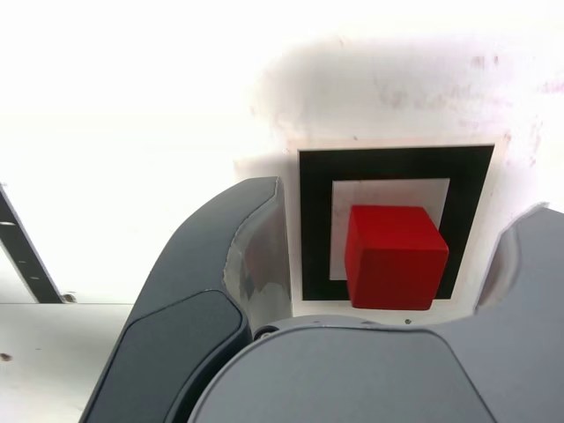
In camera coordinates, the red cube at (394, 255) has a depth of 16.0cm.
From the lens, the spot at pixel (345, 176) is about 18.2cm away.
Measured from the camera, the spot at pixel (37, 355) is 27.7cm away.
